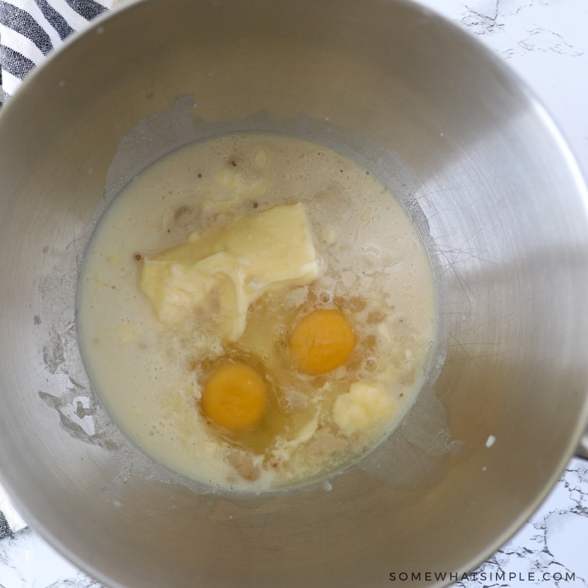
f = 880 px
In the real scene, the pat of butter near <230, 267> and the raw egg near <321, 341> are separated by 0.060 m, point to point.
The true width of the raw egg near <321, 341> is 0.036 m.
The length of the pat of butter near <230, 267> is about 0.090 m.
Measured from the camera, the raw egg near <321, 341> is 0.450 m away.
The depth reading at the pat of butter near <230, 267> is 0.456 m.
